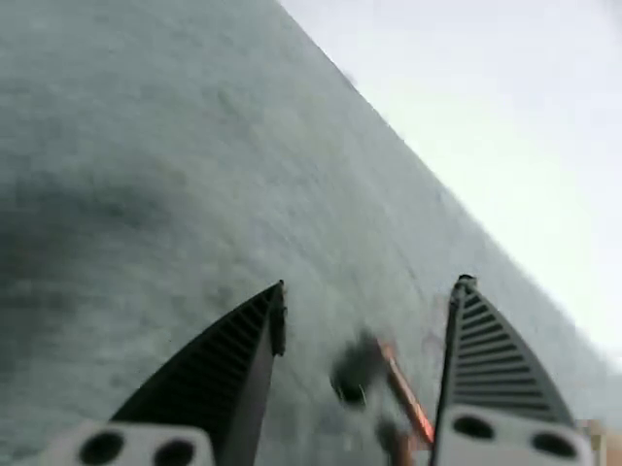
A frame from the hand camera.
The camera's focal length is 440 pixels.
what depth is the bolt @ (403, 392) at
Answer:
26.5 cm
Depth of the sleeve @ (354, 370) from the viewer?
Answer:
25.4 cm
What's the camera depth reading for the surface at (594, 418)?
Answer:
47.3 cm
